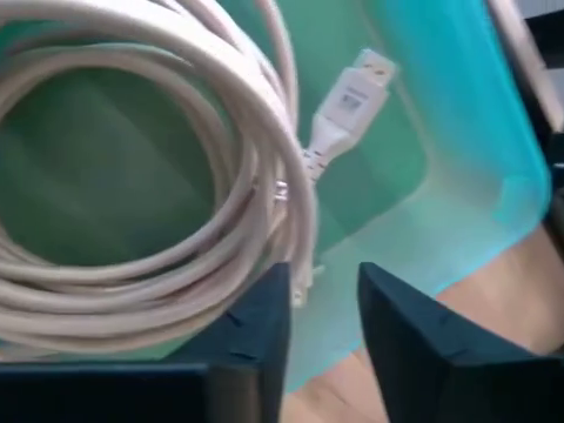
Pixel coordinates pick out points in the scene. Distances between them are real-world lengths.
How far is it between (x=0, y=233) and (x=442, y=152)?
0.199m

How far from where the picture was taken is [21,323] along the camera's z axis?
13.8 cm

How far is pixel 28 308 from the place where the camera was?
0.460 ft

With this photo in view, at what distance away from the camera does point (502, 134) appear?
147 mm

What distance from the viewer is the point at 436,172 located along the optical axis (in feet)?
0.646

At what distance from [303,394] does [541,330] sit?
170mm

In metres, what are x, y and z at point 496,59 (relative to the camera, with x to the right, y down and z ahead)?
(0.074, -0.052, 0.128)

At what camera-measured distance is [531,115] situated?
193mm

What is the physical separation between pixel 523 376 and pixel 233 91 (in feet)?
0.352

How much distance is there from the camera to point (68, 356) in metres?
0.157

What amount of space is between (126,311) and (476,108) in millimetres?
160

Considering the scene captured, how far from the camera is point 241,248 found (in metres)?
0.148

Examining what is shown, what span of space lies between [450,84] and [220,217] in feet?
0.364

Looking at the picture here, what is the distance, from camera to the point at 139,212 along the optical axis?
0.186 metres

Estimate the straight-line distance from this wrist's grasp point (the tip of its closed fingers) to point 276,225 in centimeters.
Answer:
4.4

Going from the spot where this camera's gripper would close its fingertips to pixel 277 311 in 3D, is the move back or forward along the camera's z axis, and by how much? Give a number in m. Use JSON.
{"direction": "back", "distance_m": 0.034}

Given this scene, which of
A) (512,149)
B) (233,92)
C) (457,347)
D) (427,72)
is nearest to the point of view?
(457,347)

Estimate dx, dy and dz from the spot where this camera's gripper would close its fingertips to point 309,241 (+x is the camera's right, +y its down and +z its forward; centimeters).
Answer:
(-0.3, -0.7, 3.4)

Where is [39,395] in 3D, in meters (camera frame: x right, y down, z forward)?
(-0.022, 0.017, 0.036)

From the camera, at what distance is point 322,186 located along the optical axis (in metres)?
0.196

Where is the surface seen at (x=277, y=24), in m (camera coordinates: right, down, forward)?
(-0.001, -0.067, 0.136)

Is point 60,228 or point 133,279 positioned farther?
point 60,228

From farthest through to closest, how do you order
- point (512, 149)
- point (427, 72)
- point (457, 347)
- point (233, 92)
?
point (427, 72) → point (512, 149) → point (233, 92) → point (457, 347)

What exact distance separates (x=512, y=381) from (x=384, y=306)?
0.039 metres

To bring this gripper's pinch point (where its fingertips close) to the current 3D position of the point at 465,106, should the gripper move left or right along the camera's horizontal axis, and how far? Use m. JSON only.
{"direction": "right", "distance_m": 0.064}

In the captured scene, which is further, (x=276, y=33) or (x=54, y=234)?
(x=54, y=234)

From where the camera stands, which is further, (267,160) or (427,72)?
(427,72)
